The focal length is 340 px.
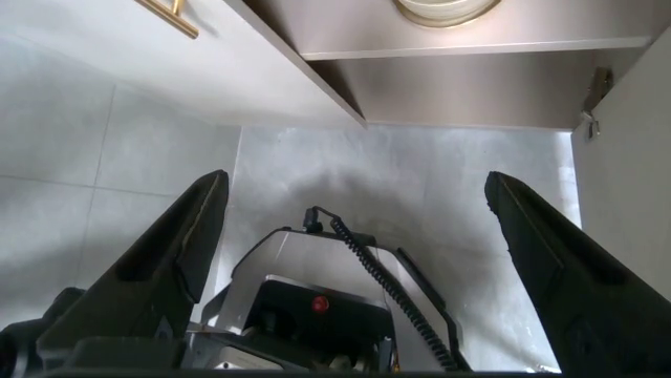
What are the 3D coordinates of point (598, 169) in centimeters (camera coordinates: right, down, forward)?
(36.6, -2.7, 46.7)

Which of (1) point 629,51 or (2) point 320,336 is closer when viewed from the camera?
(1) point 629,51

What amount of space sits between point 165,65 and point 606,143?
0.631 metres

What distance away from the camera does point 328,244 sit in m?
0.614

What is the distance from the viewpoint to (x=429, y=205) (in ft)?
2.607

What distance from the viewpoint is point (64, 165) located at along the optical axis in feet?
2.017

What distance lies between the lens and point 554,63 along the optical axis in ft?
1.975

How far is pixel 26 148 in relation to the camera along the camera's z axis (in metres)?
0.561

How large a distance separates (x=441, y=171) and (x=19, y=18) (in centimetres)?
75.6

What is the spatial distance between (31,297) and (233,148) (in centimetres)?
56.6

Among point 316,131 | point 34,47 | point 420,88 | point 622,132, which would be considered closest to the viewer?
point 622,132

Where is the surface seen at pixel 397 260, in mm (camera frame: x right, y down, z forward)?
(108, 120, 572)

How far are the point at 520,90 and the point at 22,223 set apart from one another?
90.2cm

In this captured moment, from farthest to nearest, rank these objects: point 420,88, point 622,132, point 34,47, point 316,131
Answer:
1. point 316,131
2. point 420,88
3. point 34,47
4. point 622,132

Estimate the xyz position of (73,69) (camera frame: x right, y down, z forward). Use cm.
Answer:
(-45.0, -20.7, 58.8)

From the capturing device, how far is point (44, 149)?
58.3 centimetres

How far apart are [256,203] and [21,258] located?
518mm

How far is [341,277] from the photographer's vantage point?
1.958 feet

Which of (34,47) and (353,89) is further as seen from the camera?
(353,89)

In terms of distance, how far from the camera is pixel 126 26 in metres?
0.405

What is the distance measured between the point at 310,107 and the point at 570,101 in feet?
1.513

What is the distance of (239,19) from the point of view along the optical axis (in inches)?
13.82
